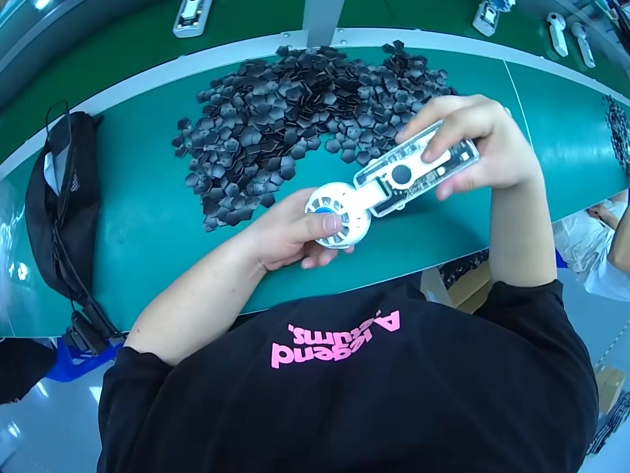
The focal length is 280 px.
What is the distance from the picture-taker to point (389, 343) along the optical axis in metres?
0.229

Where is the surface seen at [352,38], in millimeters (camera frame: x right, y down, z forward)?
(53, -302, 336)

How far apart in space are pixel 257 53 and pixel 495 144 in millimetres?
335

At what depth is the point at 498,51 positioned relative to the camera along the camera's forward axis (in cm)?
36.6

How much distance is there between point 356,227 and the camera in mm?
247

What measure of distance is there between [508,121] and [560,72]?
0.584m

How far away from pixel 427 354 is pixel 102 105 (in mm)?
553

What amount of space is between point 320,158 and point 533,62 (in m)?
0.553

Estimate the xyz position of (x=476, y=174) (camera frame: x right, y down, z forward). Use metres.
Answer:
(0.133, -0.052, 0.195)

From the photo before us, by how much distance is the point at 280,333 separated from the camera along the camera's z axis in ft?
0.860

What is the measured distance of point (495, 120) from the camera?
0.167 meters

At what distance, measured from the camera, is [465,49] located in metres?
0.358

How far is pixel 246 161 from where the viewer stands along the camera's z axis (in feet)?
1.047

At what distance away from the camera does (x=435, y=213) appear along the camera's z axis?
38.2cm

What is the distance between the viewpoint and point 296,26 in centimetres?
32.0

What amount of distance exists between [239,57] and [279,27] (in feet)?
0.257

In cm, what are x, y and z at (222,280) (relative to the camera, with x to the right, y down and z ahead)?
(-10.0, 4.7, 28.1)
